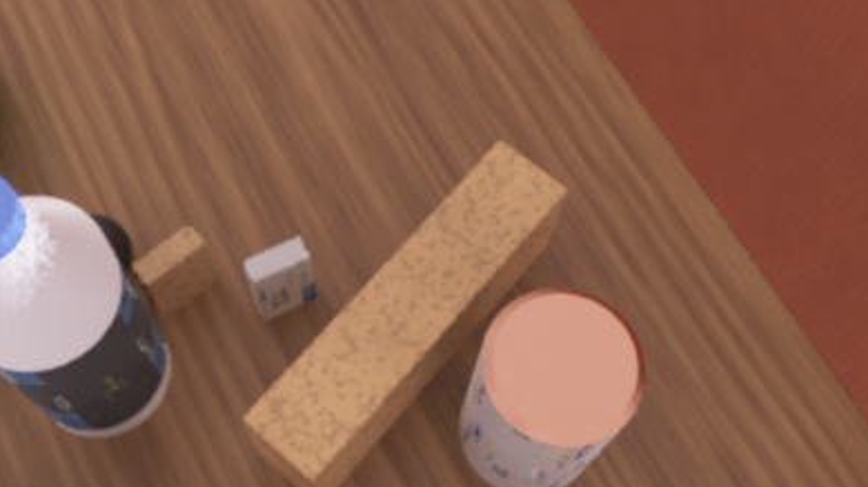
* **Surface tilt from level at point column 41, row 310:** 62 degrees
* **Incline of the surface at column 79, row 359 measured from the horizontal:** 90 degrees
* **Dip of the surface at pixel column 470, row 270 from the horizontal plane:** 0 degrees
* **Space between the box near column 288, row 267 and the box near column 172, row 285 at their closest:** 23 mm
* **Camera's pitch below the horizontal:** 67 degrees
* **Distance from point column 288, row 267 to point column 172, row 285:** 65 mm
